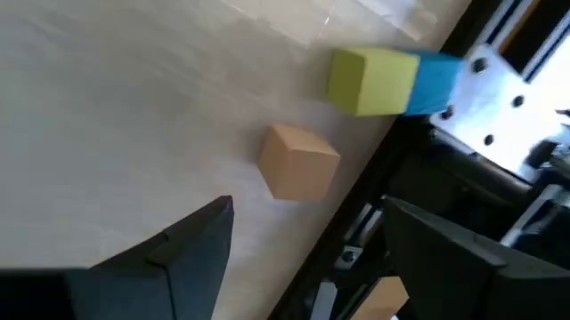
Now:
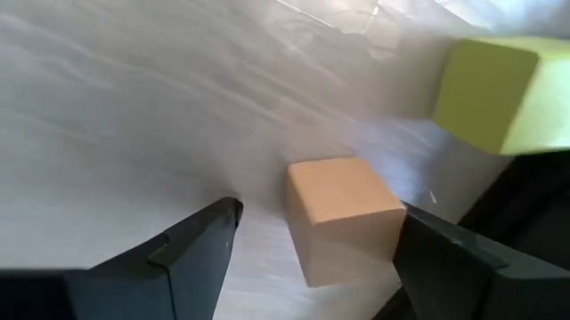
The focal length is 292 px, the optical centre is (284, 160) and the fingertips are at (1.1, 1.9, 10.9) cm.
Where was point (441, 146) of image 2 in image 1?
[337, 123]
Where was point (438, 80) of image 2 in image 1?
[328, 73]
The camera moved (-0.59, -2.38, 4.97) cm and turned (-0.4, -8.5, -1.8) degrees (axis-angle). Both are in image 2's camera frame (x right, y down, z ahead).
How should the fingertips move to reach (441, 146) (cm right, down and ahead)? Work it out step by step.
Same point in image 1: (337, 123)
Lens distortion: small
Corrected for the turn = (337, 123) rotated by (0.4, 8.5, 1.8) degrees = (385, 122)
Parallax in x = 385 - 441 = -56 px
Pixels from centre = 385 - 284 = 101 px
Depth = (focal length · move right - pixels from centre · move ahead) / parallax = (292 · (-0.59) - 101 · 4.97) / (-56) = (-172.28 - 501.97) / (-56) = -674.25 / (-56) = 12.0 cm
Right of the camera = (x - centre x) · depth / focal length = (441 - 284) · 12.0 / 292 = 6.5 cm
Down from the camera = (y - centre y) · depth / focal length = (146 - 160) · 12.0 / 292 = -0.6 cm
From the fingertips = (right, down, depth) - fingertips = (6.5, -0.6, 12.0) - (1.1, 1.9, 10.9) = (5.4, -2.5, 1.1) cm
Between the fingers? no
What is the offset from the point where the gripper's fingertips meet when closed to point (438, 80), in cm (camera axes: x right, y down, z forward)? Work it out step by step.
Same point in image 1: (328, 73)
Lens distortion: small
Corrected for the turn = (328, 73) rotated by (0.4, 8.5, 1.8) degrees = (377, 70)
Parallax in x = 377 - 438 = -61 px
Pixels from centre = 377 - 284 = 93 px
Depth = (focal length · move right - pixels from centre · move ahead) / parallax = (292 · (-0.59) - 93 · 4.97) / (-61) = (-172.28 - 462.21) / (-61) = -634.49 / (-61) = 10.4 cm
Right of the camera = (x - centre x) · depth / focal length = (438 - 284) · 10.4 / 292 = 5.5 cm
Down from the camera = (y - centre y) · depth / focal length = (80 - 160) · 10.4 / 292 = -2.8 cm
From the fingertips = (right, down, depth) - fingertips = (5.5, -2.8, 10.4) - (1.1, 1.9, 10.9) = (4.4, -4.7, -0.5) cm
Between the fingers? no
